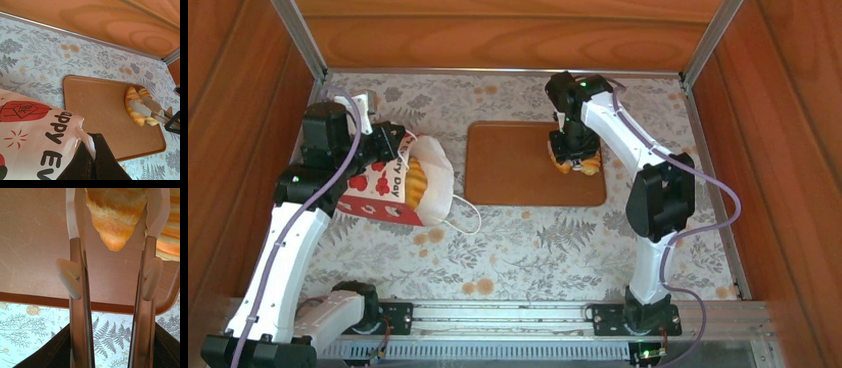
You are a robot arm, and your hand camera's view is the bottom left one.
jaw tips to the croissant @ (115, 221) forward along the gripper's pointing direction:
7.6 cm
